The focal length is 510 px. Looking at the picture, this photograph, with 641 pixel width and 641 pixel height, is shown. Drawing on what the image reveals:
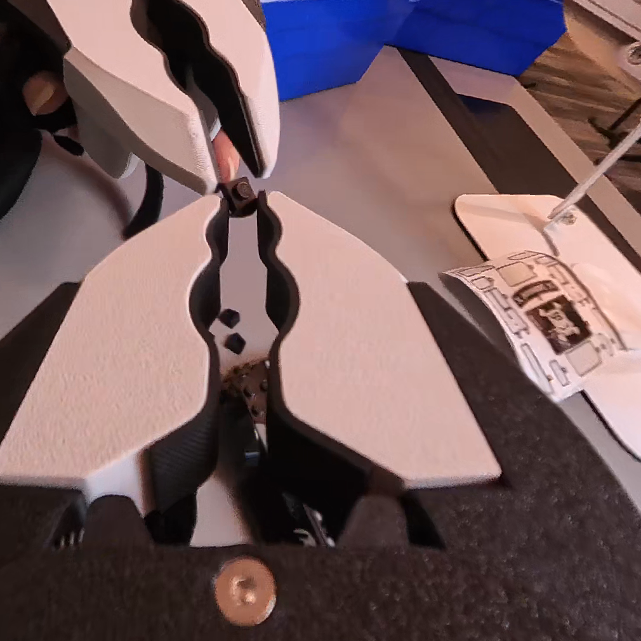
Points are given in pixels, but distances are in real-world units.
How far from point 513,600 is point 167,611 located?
0.03m

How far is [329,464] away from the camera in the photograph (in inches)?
2.87

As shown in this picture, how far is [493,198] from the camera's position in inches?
18.00

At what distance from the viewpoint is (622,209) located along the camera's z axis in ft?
1.88

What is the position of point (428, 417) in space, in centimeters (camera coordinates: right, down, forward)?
(1.4, 1.2, 7.7)

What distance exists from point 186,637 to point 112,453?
0.080 ft

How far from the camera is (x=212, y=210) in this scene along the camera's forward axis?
114 millimetres

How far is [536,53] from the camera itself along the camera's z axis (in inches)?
25.90

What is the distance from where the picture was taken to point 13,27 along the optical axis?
128 millimetres

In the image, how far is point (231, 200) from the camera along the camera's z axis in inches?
5.31

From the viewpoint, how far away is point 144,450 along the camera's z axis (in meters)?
0.07

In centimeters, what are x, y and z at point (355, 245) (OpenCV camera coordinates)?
(0.6, -1.7, 10.8)

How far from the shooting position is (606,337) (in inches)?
15.51

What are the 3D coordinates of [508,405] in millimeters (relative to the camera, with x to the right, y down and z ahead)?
(25, 11, 80)
